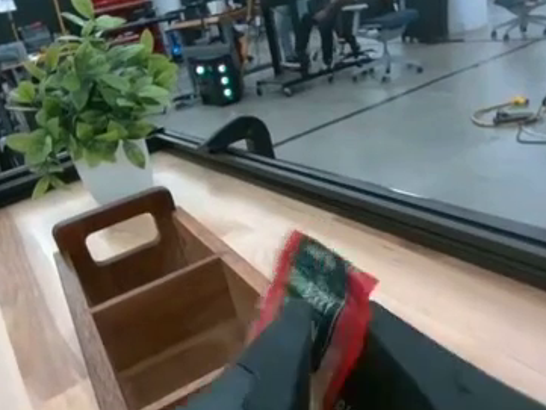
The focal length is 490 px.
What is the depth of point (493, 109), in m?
3.113
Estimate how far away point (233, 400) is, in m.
0.063
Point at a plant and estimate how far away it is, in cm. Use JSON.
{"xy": [97, 85], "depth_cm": 41.3}
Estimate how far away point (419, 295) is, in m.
0.260
